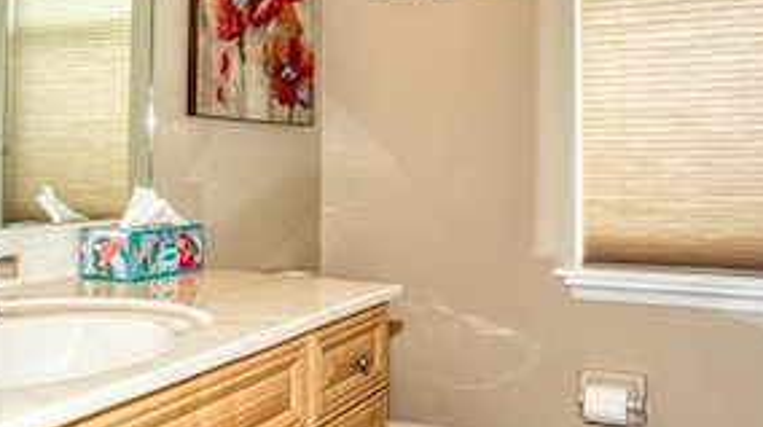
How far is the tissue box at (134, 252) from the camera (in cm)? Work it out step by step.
Edge pixels: (78, 256), (203, 250)
Real size ≈ 23.6 cm
Apparent size = √((203 - 78)² + (256 - 250)²) = 125 px
Focal length ≈ 830 px
Depth = focal length × real size / apparent size = 830 × 23.6 / 125 = 156.7 cm
